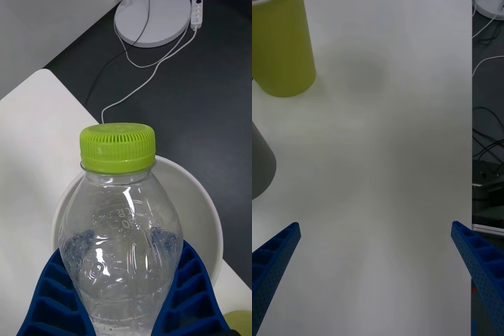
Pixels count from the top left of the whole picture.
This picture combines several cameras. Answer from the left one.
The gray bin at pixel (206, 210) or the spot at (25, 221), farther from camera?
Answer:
the spot at (25, 221)
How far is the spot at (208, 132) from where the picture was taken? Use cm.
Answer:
about 126.0 cm
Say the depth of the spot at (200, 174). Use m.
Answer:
about 1.201 m
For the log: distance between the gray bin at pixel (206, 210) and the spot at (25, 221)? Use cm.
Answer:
about 45.3 cm
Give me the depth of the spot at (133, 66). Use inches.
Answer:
about 58.7 in
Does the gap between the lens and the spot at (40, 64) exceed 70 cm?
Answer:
yes
